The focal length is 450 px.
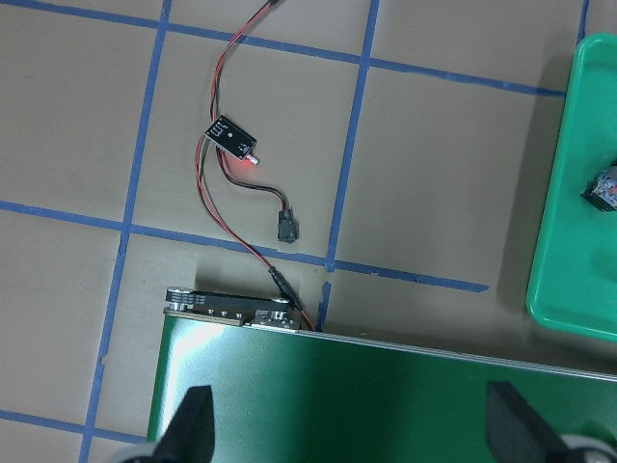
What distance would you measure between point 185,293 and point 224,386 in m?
0.099

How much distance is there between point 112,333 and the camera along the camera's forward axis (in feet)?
1.698

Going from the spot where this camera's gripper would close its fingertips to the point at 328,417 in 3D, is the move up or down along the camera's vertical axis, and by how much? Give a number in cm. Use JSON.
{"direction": "down", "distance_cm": 12.3}

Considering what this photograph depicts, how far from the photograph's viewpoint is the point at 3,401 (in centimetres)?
51.6

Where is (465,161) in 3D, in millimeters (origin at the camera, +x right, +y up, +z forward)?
(180, 84, 523)

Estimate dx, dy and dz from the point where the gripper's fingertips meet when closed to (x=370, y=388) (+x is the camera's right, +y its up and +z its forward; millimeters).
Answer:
(46, -95, 280)

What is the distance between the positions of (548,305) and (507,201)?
12.8cm

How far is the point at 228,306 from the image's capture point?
46.2cm

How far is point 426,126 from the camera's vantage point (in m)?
0.524

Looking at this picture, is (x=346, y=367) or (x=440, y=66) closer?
(x=346, y=367)

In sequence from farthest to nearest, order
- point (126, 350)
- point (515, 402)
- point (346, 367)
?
1. point (126, 350)
2. point (346, 367)
3. point (515, 402)

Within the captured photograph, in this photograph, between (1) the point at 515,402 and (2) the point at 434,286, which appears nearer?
(1) the point at 515,402

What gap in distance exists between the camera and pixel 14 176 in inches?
20.57

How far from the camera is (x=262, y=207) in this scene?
1.711 feet

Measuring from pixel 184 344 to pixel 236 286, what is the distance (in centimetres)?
9.8

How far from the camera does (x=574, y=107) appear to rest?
1.641ft

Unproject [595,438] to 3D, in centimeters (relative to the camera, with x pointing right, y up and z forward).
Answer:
(28.3, -20.4, 44.3)

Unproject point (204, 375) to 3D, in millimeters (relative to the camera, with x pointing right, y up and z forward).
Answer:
(-105, -141, 442)

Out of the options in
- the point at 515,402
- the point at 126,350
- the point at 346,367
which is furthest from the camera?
the point at 126,350

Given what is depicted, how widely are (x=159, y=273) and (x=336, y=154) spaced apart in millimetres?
248

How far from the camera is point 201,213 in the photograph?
0.521 metres

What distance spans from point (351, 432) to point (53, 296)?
1.210 feet

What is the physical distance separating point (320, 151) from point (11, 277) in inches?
15.32

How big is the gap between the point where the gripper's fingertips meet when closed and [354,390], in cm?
29.8

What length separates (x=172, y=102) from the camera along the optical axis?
0.525 metres

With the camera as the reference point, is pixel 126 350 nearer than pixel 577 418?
No

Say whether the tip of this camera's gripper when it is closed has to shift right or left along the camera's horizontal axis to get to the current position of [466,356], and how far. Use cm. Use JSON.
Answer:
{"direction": "right", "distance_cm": 14.3}
